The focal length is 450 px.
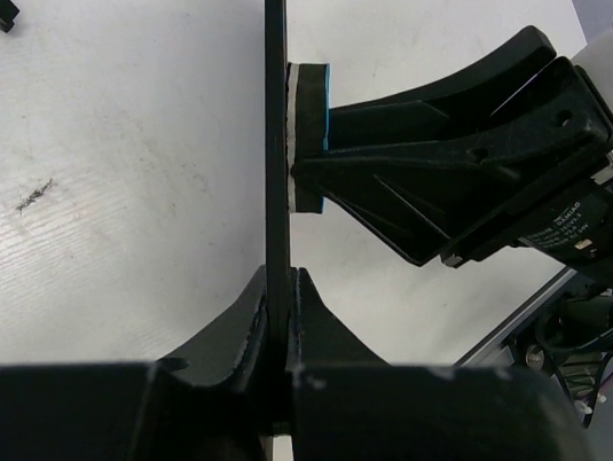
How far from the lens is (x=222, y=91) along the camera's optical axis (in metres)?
0.353

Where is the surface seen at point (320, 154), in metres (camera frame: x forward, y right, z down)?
(0.205, 0.006, -0.035)

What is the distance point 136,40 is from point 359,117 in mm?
200

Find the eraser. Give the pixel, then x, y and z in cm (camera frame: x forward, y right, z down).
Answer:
[308,134], at (19.9, 0.1, -4.2)

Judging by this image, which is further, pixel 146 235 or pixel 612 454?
pixel 612 454

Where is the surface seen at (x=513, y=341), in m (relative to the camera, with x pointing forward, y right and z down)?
(0.476, 0.219, 0.117)

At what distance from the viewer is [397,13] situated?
452 millimetres

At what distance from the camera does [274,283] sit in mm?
113

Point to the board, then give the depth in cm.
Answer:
(275,117), 12.5 cm

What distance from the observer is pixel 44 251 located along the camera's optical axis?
285 millimetres

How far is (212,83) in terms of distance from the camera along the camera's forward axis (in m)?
0.350

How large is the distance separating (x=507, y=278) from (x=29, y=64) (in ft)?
1.564

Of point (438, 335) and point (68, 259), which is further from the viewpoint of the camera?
point (438, 335)

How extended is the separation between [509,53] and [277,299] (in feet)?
0.574

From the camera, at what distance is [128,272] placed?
1.011 feet

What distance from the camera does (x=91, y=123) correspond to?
12.00 inches

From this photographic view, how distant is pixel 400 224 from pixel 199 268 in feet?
0.555

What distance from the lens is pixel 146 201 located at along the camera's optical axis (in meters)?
0.318

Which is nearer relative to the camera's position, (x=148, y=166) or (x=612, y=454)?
(x=148, y=166)
